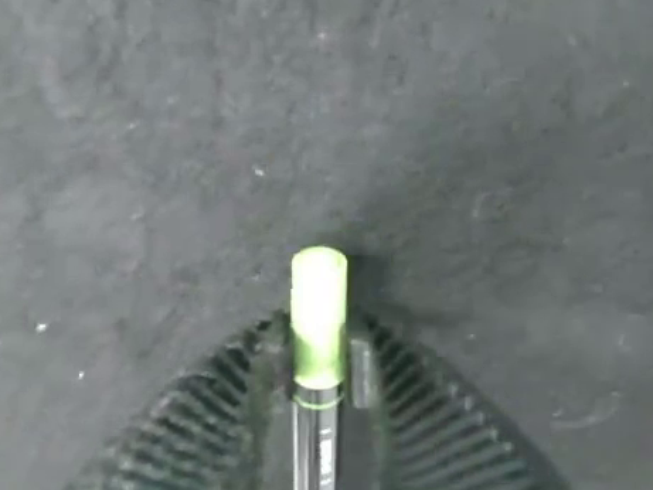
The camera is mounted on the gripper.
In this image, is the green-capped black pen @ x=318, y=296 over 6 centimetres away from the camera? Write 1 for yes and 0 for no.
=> 1
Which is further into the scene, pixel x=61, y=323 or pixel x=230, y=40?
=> Pixel x=61, y=323, by depth.
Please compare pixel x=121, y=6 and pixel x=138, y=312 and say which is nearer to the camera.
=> Pixel x=121, y=6 is nearer.
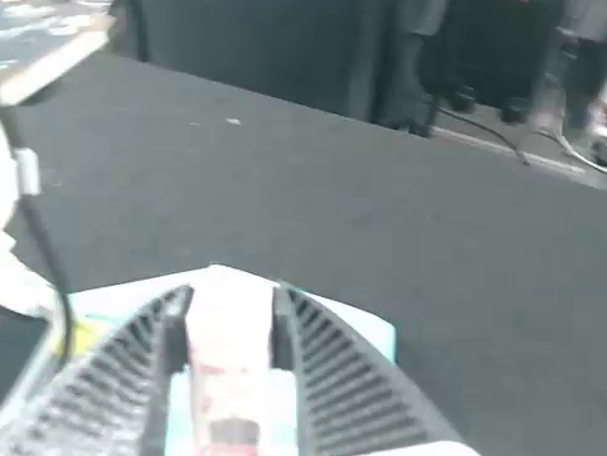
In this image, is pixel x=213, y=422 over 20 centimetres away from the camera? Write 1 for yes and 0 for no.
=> 0
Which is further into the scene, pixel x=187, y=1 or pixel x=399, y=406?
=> Pixel x=187, y=1, by depth.
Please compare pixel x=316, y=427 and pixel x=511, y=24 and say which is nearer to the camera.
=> Pixel x=316, y=427 is nearer.
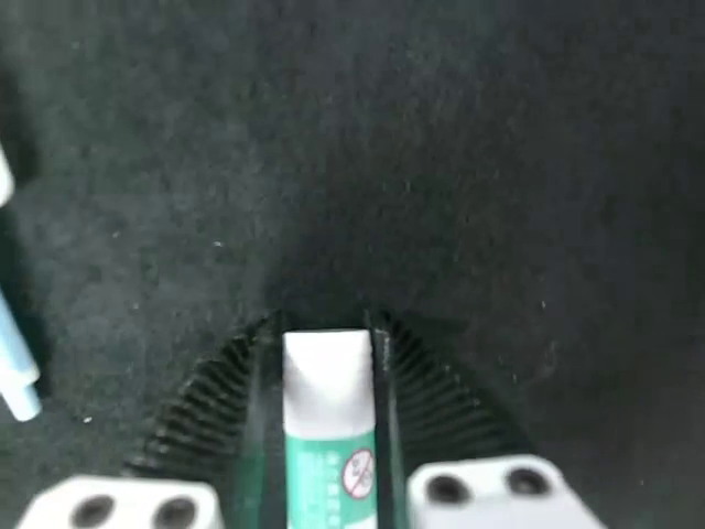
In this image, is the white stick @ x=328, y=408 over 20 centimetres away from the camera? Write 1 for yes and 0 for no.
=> 0
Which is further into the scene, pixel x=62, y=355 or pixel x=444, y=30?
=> Pixel x=62, y=355, by depth.
